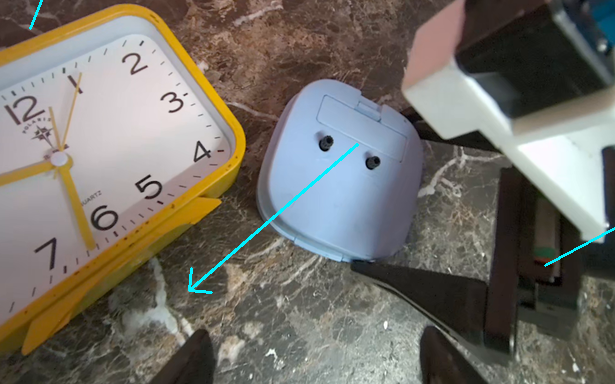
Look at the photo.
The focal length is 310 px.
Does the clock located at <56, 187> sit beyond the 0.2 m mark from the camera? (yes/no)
No
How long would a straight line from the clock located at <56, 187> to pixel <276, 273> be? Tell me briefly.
Taking depth into account, the clock located at <56, 187> and pixel <276, 273> are 0.116 m apart.
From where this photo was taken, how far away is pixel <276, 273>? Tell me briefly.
The range from the camera to pixel <276, 273> is 0.191 m.
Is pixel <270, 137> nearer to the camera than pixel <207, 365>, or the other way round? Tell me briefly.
Comparing pixel <207, 365> and pixel <270, 137>, the smaller distance from the camera belongs to pixel <207, 365>.
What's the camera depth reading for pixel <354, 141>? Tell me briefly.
The estimated depth of pixel <354, 141> from the camera is 0.175 m.
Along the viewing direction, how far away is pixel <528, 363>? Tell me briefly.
Along the camera's viewing axis, pixel <528, 363> is 0.235 m out.
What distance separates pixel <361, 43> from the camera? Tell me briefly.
Pixel <361, 43> has a depth from the camera of 0.245 m.
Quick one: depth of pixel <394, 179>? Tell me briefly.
The range from the camera to pixel <394, 179> is 0.180 m.
